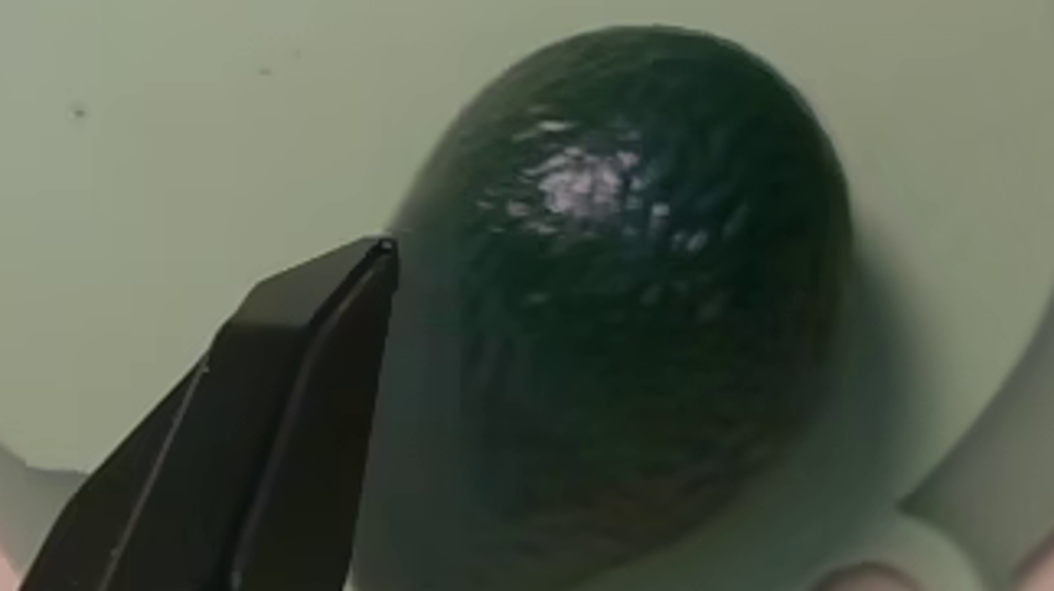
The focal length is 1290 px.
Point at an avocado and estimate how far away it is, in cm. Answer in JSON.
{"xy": [628, 233], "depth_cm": 13.6}
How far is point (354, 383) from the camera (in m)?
0.11
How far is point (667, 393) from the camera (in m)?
0.14
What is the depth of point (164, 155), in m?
0.22
